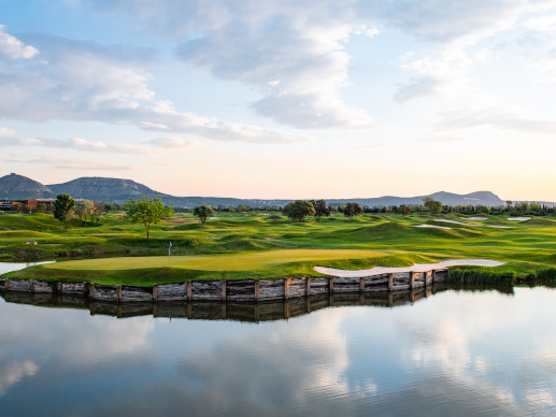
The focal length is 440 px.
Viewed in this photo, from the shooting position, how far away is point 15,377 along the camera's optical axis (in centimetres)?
1766

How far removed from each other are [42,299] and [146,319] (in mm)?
10161

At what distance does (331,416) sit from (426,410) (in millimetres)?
3528

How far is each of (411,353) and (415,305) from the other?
10682 millimetres

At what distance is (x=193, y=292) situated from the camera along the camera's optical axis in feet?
101

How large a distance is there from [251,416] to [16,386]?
971cm

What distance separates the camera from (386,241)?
6437cm

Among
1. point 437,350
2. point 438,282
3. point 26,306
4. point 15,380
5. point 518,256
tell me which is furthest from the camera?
point 518,256

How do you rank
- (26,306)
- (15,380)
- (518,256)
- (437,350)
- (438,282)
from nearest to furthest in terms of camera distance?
(15,380) < (437,350) < (26,306) < (438,282) < (518,256)

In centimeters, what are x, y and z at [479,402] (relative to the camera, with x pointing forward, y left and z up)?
(1704, -750, -729)

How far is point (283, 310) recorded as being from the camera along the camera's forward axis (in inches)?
1168

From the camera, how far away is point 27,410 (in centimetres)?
1506

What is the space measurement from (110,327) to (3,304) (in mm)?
10831

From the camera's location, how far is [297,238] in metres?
69.2

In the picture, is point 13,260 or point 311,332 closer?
point 311,332

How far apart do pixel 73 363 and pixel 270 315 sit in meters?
12.6

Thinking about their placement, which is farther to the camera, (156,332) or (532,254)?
(532,254)

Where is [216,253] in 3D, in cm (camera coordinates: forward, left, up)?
(5294, 753, -548)

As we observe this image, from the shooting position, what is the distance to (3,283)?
108ft

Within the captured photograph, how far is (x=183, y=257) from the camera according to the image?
144 feet

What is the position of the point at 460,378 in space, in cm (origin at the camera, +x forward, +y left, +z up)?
(1907, -765, -719)

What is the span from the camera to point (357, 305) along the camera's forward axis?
104ft
